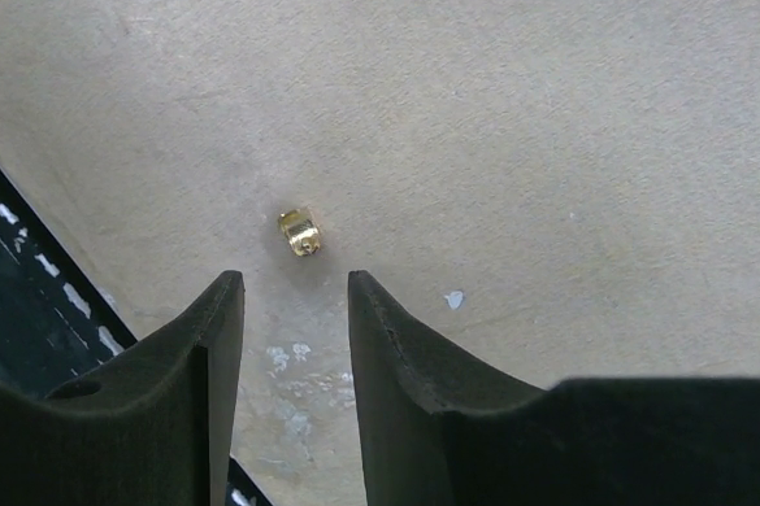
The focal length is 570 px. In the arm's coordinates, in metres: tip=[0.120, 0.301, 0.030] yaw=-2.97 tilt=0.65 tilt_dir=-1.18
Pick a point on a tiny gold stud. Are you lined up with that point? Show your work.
Tiny gold stud: pixel (295, 221)
Where the gripper would land if lowered vertically: (306, 256)
Gap right in the image ≈ -0.003 m
Gap up in the image ≈ 0.011 m
Image right, in the arm's axes = (cos(yaw), sin(yaw)) = (cos(-2.97), sin(-2.97)) = (-0.985, -0.171)
Image up, in the arm's axes = (-sin(yaw), cos(yaw)) = (0.171, -0.985)
Move = gap right × image right + gap up × image up = -0.003 × (-0.985, -0.171) + 0.011 × (0.171, -0.985) = (0.005, -0.010) m
Target = tip + move = (0.120, 0.301) + (0.005, -0.010) = (0.125, 0.291) m
Distance to move = √(0.005² + (-0.010)²) = 0.011 m
Lined up (within 0.02 m)? 0.011 < 0.02, so yes
